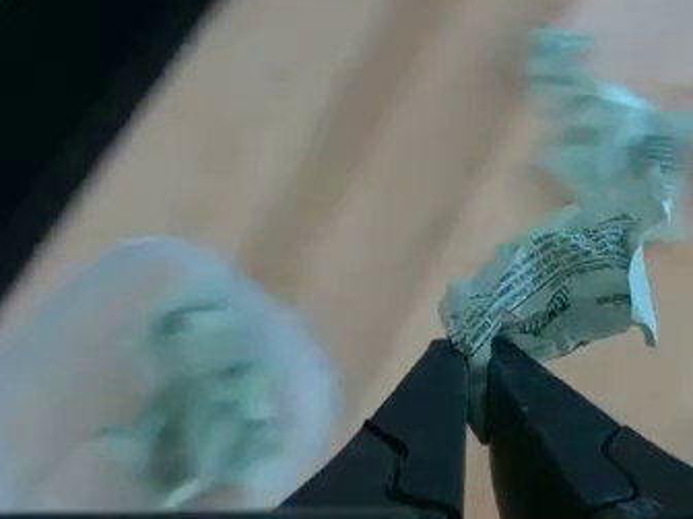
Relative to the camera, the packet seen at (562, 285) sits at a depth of 11 cm.
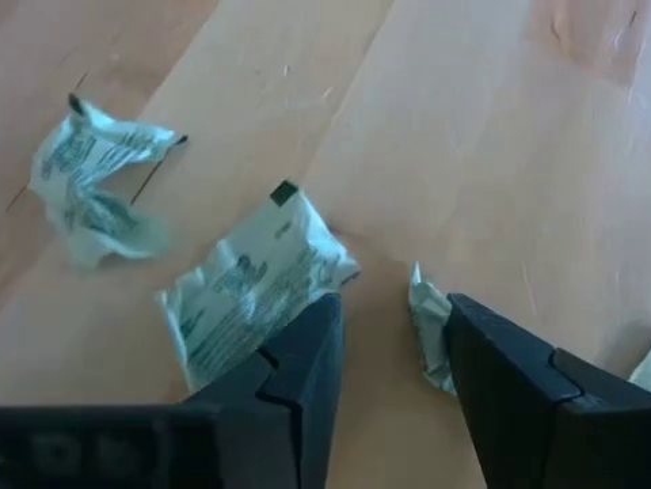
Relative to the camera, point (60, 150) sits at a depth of 10 cm.
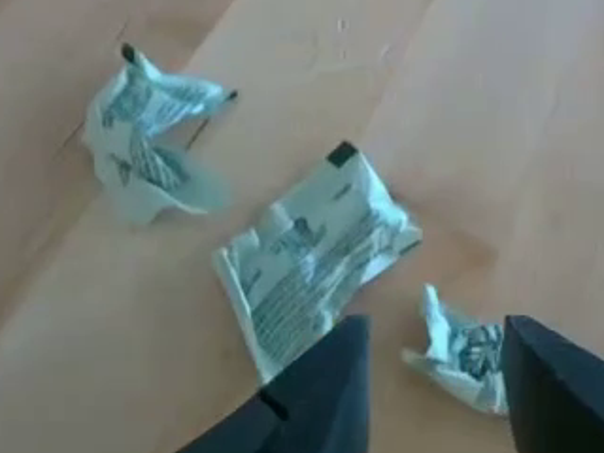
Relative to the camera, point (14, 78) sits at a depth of 15 cm.
